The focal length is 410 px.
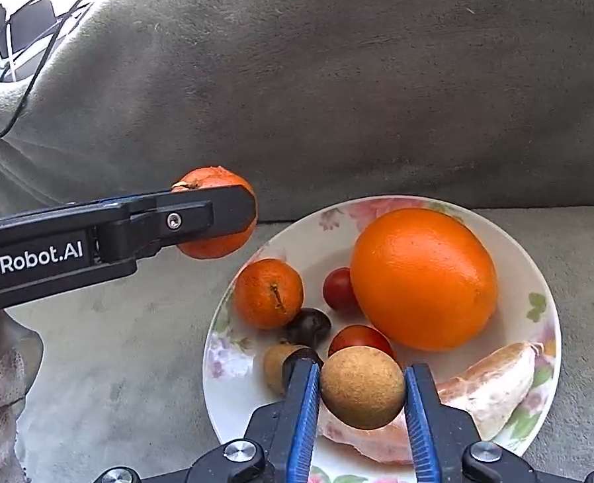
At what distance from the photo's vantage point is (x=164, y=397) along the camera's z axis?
0.797 ft

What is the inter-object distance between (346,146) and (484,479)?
208 millimetres

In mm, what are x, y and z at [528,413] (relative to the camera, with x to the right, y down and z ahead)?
(96, 72, 141)

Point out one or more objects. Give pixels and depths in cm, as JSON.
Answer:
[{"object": "brown fruit", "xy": [363, 388], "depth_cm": 10.6}, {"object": "plate", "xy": [544, 317], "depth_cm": 16.5}]

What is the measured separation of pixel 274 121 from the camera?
0.232 meters

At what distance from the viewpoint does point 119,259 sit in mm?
95

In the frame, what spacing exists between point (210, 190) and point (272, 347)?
0.335 ft

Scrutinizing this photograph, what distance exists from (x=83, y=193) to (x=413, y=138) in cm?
28.1

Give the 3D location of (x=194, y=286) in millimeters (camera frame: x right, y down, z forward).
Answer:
(-76, 32, 294)

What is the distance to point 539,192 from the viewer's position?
0.755ft

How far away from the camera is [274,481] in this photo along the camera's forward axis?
7.0cm

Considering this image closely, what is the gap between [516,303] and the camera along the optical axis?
0.593 feet

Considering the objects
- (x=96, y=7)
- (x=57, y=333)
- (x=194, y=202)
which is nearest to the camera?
(x=194, y=202)

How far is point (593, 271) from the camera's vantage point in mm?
195

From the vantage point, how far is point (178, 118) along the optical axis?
9.09 inches

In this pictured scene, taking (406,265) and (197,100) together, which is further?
(197,100)

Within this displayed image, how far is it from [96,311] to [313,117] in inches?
9.40

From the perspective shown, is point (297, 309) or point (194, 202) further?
point (297, 309)
